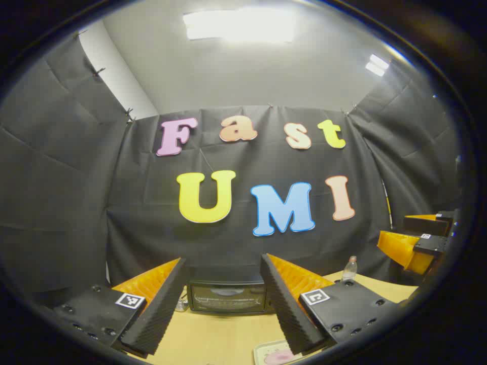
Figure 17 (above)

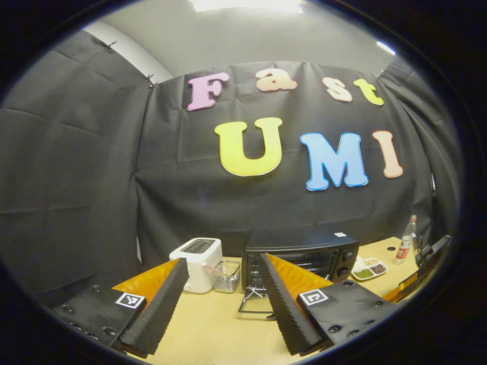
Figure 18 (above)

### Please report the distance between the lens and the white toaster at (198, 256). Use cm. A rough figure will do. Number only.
45

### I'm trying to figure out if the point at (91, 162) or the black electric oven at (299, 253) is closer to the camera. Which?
black electric oven at (299, 253)

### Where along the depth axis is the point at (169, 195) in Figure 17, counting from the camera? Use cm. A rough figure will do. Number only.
91

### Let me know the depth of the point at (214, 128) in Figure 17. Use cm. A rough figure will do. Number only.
118

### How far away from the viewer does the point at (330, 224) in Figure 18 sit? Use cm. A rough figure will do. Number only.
71

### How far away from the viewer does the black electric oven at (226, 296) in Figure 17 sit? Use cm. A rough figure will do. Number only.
46

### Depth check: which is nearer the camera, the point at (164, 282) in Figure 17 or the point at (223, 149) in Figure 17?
point at (164, 282) in Figure 17

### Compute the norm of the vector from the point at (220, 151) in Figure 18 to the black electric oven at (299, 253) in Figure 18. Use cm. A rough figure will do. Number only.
65

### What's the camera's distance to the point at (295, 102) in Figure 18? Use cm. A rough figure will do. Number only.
84

